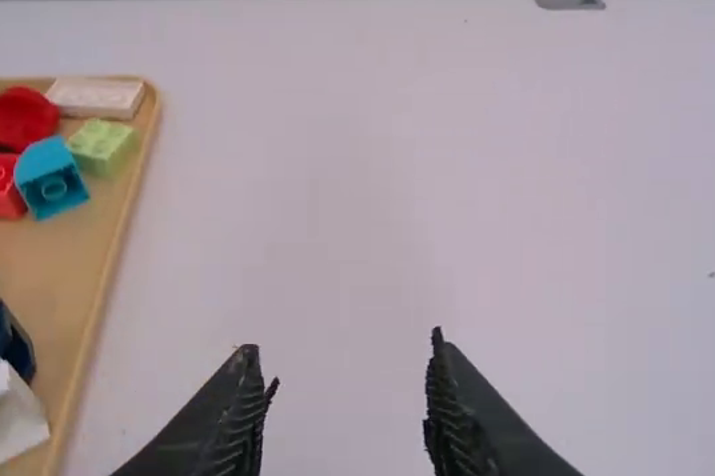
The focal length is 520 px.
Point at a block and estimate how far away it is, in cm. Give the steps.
Pixel: (48, 179)
Opposite edges: (32, 146), (64, 210)
Size in pixels = sqrt((64 - 32)^2 + (210 - 146)^2) = 72 px
Real size ≈ 4.1 cm
Distance from the camera = focal length * real size / size in pixels = 520 * 4.1 / 72 = 29.6 cm
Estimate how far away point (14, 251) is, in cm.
28.4
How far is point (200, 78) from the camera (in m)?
0.41
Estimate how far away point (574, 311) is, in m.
0.27
